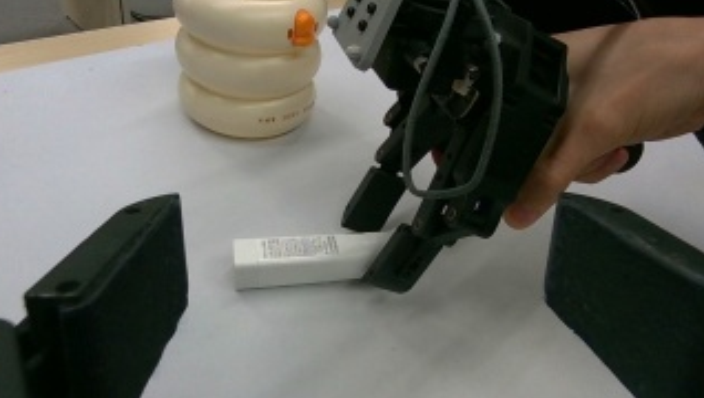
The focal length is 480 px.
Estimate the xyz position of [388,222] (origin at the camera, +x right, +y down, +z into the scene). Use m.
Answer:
(0.022, 0.014, 0.300)

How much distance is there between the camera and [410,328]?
0.799 ft

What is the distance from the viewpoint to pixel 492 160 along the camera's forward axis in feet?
0.617

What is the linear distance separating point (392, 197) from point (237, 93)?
12.6cm

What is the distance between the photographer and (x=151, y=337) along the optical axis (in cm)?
8.0

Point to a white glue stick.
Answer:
(297,257)

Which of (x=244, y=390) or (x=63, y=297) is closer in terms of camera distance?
(x=63, y=297)

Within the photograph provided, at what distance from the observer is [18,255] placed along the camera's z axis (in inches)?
9.17

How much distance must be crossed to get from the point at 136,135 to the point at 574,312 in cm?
30.6

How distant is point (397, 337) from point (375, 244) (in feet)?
0.154

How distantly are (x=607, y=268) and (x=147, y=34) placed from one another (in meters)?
0.523

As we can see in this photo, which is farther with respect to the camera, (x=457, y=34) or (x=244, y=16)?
(x=244, y=16)

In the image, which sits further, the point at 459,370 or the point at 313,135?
the point at 313,135

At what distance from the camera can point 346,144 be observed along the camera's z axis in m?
0.359

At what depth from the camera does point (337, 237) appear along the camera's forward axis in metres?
0.251

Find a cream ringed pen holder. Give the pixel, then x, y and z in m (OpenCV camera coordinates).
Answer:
(249, 54), at (-0.065, -0.091, 0.296)

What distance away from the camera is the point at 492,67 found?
17.8cm

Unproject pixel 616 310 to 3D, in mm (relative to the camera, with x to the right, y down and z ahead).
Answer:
(45, 19, 84)

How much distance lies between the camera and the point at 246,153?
1.083ft
